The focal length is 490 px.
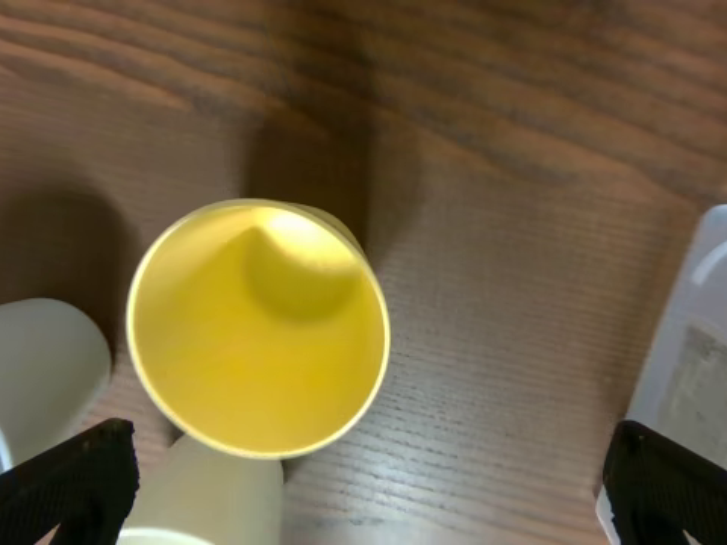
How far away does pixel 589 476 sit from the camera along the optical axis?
0.241 meters

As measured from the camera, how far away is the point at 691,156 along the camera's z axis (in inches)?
7.99

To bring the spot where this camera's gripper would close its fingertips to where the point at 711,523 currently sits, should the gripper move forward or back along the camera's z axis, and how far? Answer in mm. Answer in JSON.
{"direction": "back", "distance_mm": 30}

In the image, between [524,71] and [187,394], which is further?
[524,71]

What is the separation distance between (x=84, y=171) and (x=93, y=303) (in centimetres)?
5.9

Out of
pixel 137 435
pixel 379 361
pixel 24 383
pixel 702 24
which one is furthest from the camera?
pixel 137 435

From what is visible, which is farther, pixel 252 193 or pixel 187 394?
pixel 252 193

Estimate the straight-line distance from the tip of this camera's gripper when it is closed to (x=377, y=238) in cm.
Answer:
12.9

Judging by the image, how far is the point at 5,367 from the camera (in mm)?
162

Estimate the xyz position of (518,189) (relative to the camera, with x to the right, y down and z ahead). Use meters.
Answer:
(0.066, -0.035, 0.208)

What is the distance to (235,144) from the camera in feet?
0.675

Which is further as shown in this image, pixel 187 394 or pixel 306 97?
pixel 306 97

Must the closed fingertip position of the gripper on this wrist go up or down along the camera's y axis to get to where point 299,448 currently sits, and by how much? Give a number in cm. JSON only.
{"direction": "down", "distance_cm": 1.9}

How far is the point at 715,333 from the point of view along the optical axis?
189mm

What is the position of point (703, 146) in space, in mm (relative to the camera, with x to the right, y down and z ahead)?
(141, -52, 202)

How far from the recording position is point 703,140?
0.201 metres

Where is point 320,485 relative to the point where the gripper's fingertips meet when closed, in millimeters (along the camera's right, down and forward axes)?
(-21, 73, 150)

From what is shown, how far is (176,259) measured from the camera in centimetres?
14.8

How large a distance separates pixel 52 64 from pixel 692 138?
265mm

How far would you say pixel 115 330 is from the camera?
22.7 cm

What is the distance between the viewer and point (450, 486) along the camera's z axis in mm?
244

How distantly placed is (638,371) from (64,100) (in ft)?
0.916

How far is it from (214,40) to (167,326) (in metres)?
0.118

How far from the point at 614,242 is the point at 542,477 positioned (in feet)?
0.392

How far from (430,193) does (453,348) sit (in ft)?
0.236

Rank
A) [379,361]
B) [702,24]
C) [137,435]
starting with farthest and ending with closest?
1. [137,435]
2. [702,24]
3. [379,361]

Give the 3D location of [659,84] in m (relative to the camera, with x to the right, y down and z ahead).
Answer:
(0.119, -0.076, 0.196)
